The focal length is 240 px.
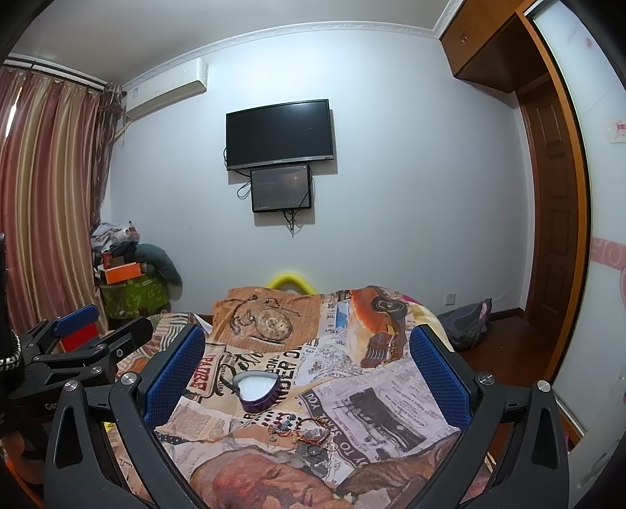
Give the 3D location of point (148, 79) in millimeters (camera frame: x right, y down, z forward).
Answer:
(-1397, -1604, 1356)

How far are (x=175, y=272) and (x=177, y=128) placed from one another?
3.879 feet

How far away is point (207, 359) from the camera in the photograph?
540mm

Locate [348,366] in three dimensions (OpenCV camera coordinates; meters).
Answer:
(0.099, 0.245, 0.511)

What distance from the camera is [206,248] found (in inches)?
67.96

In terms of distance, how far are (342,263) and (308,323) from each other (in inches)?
33.01

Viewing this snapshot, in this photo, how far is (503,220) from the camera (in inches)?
56.63

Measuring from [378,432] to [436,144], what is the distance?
1760mm

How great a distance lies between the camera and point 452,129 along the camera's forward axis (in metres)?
1.363

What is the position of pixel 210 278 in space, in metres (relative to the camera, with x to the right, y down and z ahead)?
(-0.731, 0.147, 1.769)

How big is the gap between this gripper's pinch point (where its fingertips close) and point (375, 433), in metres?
0.315

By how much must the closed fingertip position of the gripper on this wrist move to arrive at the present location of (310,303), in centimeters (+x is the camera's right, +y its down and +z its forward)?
(2.2, 15.0, 87.7)

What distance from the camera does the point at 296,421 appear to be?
333 mm

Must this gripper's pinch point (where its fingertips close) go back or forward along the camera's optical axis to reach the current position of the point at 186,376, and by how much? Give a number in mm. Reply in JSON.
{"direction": "back", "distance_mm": 39}

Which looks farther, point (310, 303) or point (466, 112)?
point (466, 112)

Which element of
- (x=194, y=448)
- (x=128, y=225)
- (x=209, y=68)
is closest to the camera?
(x=194, y=448)

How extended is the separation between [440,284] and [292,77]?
1.891 m

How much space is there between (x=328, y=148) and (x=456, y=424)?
1.588m

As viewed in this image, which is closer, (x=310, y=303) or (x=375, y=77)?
(x=310, y=303)

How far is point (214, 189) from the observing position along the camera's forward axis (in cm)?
163.9

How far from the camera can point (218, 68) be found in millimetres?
1435

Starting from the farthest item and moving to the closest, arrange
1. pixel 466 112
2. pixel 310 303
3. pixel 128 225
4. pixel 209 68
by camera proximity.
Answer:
pixel 128 225, pixel 209 68, pixel 466 112, pixel 310 303

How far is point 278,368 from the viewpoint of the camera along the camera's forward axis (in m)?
0.523

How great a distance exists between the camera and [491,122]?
1.289 metres

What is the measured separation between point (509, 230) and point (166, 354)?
2217 mm

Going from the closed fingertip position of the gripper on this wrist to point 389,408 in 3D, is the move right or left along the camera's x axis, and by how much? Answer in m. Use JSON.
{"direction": "right", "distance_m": 0.155}
